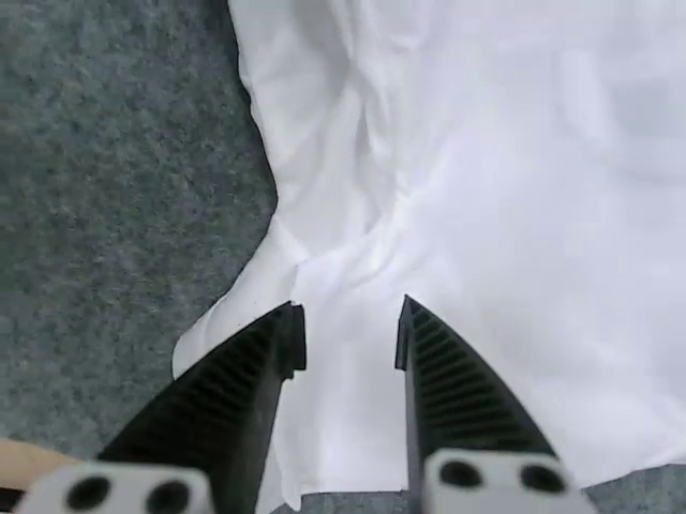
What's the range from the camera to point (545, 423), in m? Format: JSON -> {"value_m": 0.214}
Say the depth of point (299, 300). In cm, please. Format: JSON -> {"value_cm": 18.2}
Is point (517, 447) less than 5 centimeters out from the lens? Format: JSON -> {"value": false}
